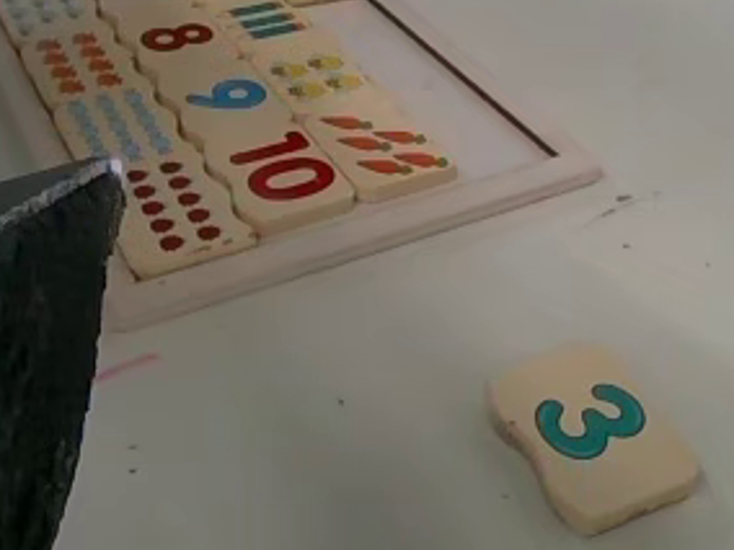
The tile seen at (608, 460) measures 3.7 centimetres across.
The tile seen at (608, 460) is at a depth of 18.3 centimetres.
The actual distance between the tile seen at (608, 460) and the puzzle board seen at (326, 132) is close to 11.5 centimetres.
